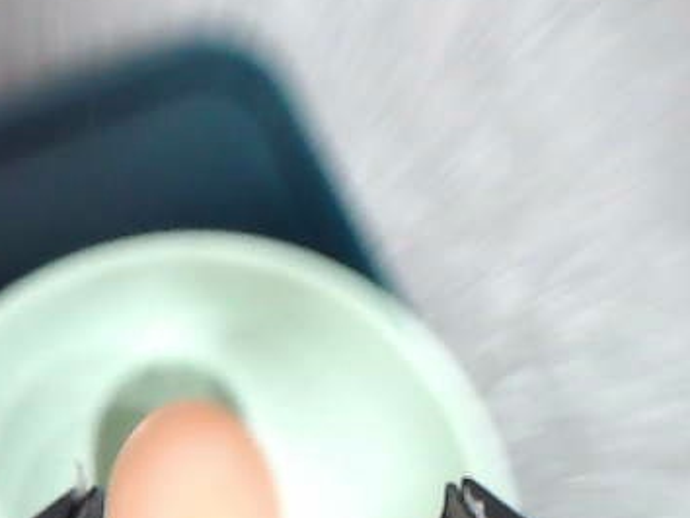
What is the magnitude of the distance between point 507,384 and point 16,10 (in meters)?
0.193

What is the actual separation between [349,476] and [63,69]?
150 mm

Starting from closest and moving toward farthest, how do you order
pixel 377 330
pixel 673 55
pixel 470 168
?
1. pixel 377 330
2. pixel 470 168
3. pixel 673 55

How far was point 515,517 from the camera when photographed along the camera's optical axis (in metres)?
0.115

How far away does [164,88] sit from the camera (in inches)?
10.73

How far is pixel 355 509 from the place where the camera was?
23.5cm

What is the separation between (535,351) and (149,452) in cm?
13.2

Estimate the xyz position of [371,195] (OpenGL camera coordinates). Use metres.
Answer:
(0.008, 0.020, -0.289)

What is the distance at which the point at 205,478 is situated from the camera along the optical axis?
0.219 metres

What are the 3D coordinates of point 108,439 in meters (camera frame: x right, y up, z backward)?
(-0.064, -0.049, -0.233)

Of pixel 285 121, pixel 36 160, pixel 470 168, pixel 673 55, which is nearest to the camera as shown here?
pixel 36 160

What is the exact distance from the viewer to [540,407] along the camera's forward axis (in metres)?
0.285

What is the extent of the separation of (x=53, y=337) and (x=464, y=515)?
0.399 ft

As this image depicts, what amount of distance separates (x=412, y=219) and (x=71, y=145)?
11.0cm

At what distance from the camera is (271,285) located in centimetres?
21.2

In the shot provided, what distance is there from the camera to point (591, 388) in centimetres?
29.2

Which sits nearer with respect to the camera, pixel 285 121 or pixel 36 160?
pixel 36 160

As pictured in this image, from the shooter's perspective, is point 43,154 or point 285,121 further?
point 285,121

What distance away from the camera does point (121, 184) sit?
0.262 m

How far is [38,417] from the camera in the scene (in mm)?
215

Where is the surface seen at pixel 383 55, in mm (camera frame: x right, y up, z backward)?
(13, 69, -304)

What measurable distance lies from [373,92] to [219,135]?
0.057 meters

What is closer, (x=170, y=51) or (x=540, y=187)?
(x=170, y=51)
